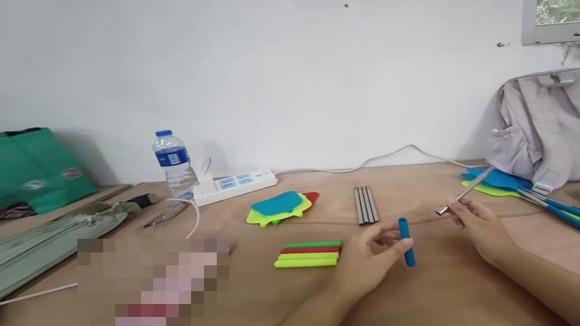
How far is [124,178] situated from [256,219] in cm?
62.6

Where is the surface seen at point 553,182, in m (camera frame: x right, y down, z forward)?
(0.540, 0.065, 0.404)

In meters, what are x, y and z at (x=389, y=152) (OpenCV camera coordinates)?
(0.292, -0.037, 0.681)

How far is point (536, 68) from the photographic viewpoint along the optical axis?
48.4 cm

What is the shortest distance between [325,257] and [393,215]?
168 mm

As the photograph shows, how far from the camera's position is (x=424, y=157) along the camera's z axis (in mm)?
678

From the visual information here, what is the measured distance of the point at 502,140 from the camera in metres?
0.48

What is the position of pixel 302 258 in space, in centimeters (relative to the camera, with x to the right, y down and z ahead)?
(2.6, 18.9, 42.1)

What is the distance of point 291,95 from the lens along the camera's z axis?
639mm

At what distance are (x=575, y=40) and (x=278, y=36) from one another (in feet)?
2.82

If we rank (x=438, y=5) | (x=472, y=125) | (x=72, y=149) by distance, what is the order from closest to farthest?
(x=438, y=5)
(x=472, y=125)
(x=72, y=149)

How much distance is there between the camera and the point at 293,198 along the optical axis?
614 millimetres

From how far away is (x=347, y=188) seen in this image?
0.62 m

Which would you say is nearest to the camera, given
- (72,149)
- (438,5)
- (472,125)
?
(438,5)

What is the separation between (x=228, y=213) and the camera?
2.104 feet

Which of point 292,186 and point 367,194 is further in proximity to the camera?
point 292,186

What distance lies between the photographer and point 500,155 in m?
0.50

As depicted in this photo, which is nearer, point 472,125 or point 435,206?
point 435,206

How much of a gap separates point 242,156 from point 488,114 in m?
0.76

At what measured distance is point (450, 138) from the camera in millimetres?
624

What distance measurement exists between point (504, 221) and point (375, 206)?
0.24 m

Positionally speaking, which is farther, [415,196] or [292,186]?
[292,186]

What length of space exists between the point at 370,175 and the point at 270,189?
0.28 metres
